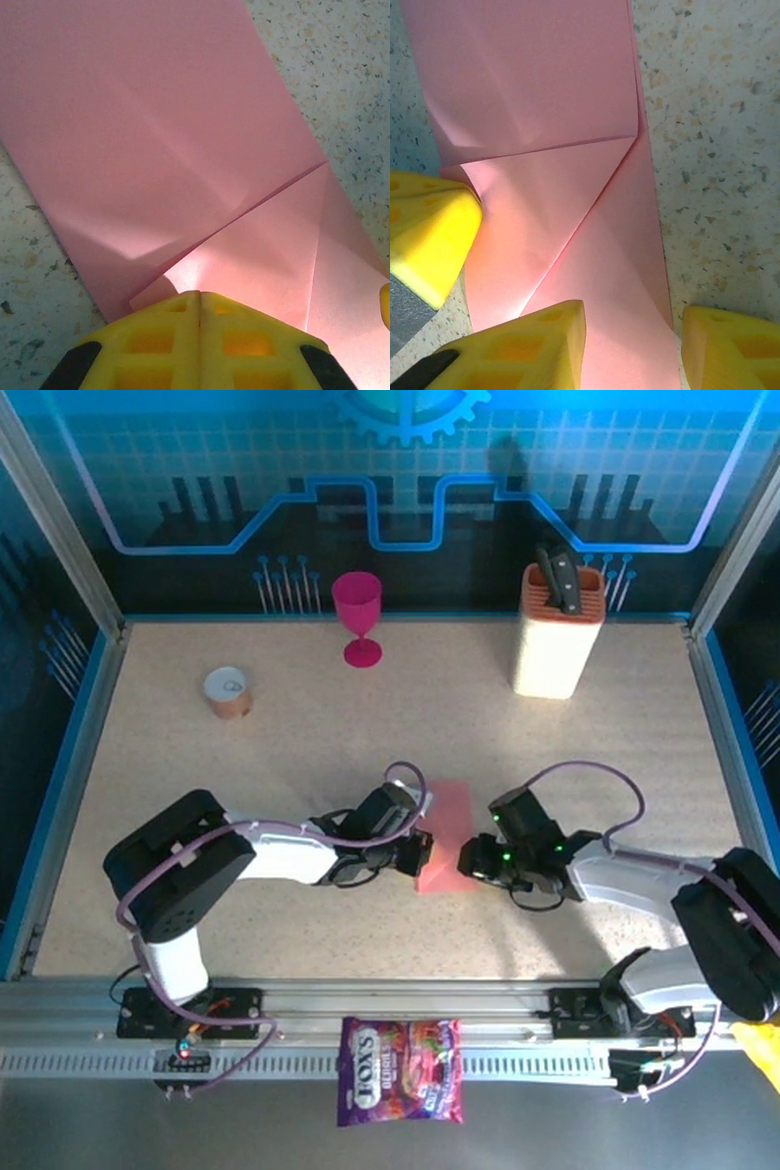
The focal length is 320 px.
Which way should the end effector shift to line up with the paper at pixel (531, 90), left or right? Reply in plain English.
That's left.
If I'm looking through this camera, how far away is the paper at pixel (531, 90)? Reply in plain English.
I'd estimate 4.2 inches.
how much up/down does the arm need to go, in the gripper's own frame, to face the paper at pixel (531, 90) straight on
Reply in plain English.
2.3 inches up in the wrist view.
